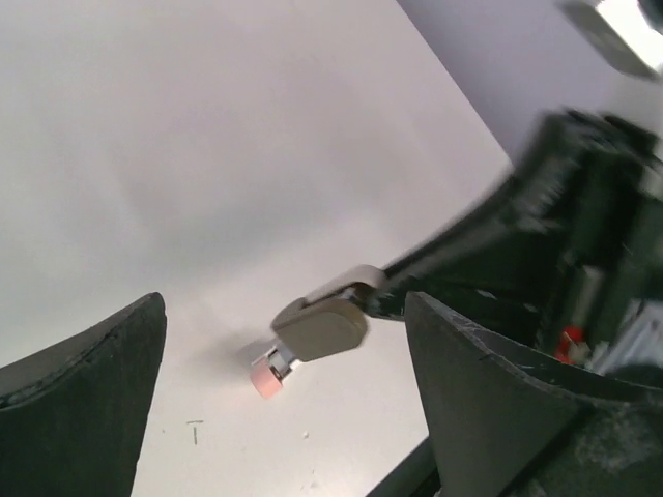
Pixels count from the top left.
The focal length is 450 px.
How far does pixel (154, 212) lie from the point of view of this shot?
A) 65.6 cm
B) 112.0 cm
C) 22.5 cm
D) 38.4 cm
D)
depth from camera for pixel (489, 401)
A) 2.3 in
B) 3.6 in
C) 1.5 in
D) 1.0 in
B)
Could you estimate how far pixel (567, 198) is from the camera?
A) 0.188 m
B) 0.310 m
A)
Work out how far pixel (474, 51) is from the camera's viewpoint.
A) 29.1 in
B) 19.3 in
A)
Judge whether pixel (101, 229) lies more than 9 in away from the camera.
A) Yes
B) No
A)
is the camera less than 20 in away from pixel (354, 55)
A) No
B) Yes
A)
